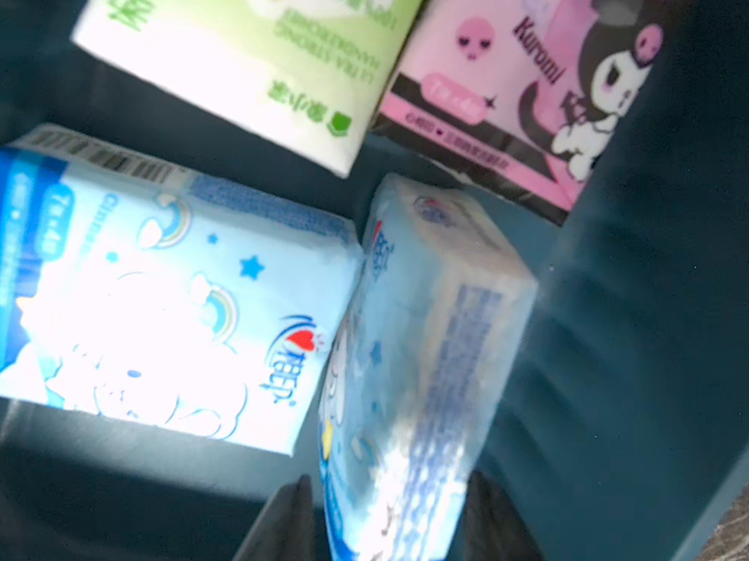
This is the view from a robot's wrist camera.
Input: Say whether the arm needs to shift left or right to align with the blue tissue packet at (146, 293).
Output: Left.
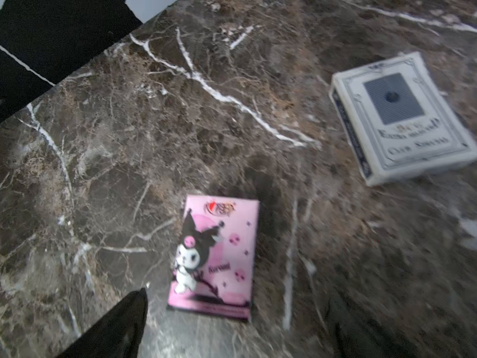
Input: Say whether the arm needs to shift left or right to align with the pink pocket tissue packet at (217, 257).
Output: Left.
